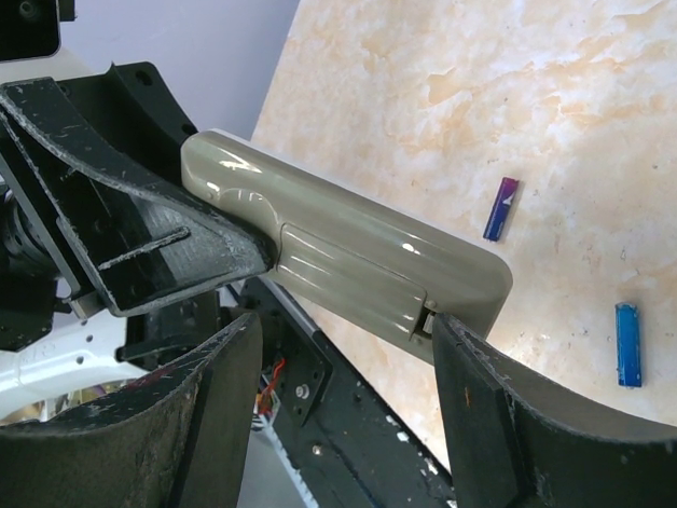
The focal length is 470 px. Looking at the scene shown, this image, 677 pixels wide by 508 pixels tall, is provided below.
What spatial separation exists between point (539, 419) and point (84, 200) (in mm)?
189

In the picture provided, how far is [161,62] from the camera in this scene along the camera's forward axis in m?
0.61

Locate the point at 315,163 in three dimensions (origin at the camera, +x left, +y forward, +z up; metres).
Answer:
(0.025, 0.512, 0.099)

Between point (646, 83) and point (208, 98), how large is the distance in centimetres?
55.0

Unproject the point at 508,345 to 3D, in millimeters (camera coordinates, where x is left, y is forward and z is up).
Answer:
(-108, 291, -58)

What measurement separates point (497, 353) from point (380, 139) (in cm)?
34.9

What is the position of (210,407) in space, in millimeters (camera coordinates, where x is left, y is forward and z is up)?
(26, 95, -31)

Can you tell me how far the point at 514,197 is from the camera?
0.31 metres

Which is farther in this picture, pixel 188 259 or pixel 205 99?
pixel 205 99

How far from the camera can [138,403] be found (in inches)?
3.12

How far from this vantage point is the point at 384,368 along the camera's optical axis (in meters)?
0.38

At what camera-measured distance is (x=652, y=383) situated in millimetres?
224

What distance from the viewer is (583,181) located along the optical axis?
271 mm

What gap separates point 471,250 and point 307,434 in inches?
13.17

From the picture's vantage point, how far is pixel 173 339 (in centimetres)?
39.6

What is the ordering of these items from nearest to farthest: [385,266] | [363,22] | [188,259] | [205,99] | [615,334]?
1. [385,266]
2. [188,259]
3. [615,334]
4. [363,22]
5. [205,99]

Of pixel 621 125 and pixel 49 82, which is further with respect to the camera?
pixel 621 125

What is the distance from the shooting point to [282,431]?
1.503ft

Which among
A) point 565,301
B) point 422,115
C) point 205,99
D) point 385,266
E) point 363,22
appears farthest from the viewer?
point 205,99

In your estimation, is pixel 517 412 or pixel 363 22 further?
pixel 363 22

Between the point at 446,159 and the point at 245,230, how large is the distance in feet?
0.77

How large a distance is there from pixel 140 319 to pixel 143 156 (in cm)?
23.6

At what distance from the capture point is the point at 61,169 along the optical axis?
190 mm
